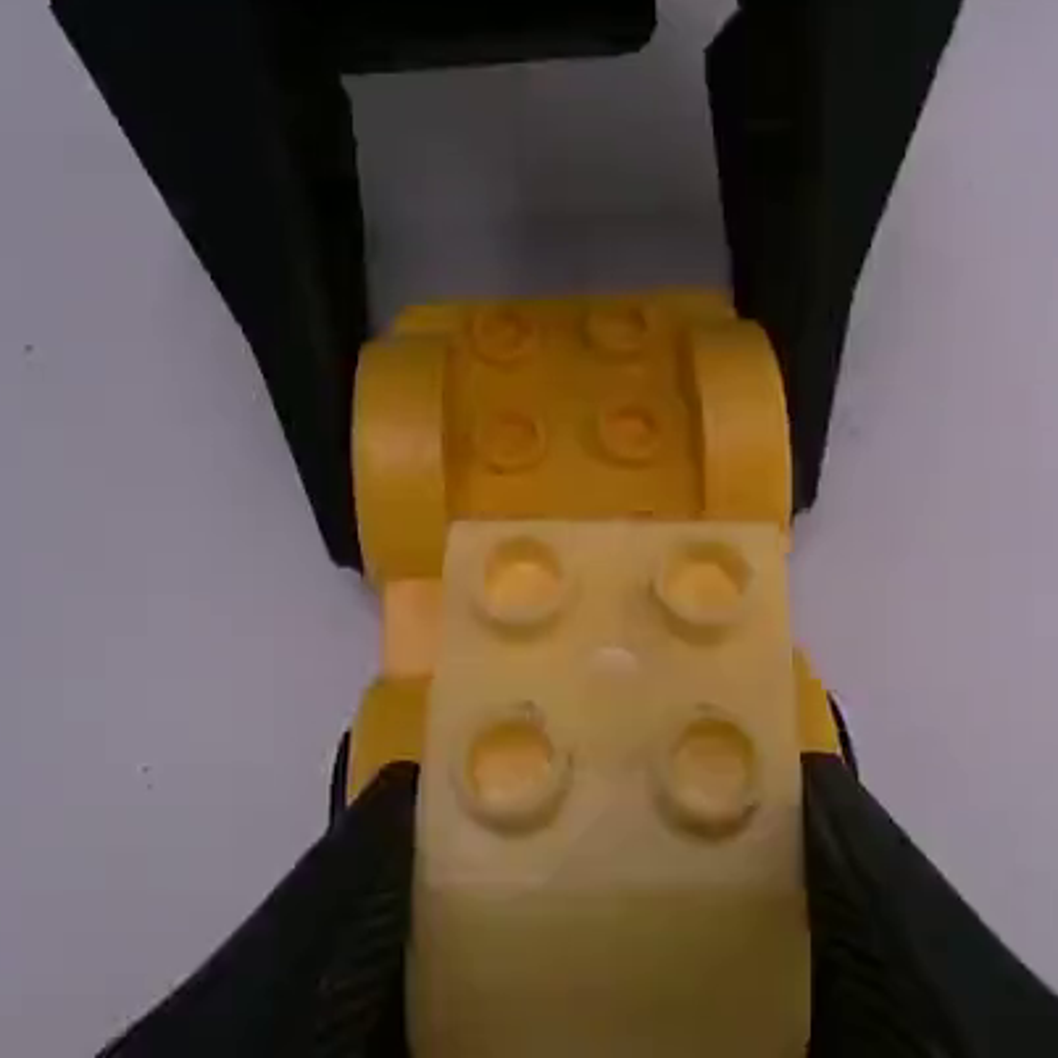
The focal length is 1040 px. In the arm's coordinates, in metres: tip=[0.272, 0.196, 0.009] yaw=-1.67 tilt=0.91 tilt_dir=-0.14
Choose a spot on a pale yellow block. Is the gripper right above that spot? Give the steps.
Pale yellow block: at (611, 667)
Going straight down, the gripper lands at: (621, 817)
Error right in the image ≈ -0.001 m
Error up in the image ≈ 0.013 m
Image right, in the arm's axes = (cos(yaw), sin(yaw)) = (cos(-1.67), sin(-1.67)) = (-0.099, -0.995)
Image up, in the arm's axes = (-sin(yaw), cos(yaw)) = (0.995, -0.099)
Move = error right × image right + error up × image up = -0.001 × (-0.099, -0.995) + 0.013 × (0.995, -0.099) = (0.013, 0.000) m
Target = tip + move = (0.272, 0.196) + (0.013, 0.000) = (0.285, 0.196) m
Distance to move = √(0.013² + 0.000²) = 0.013 m
Lined up (within 0.02 m)? 0.013 < 0.02, so yes
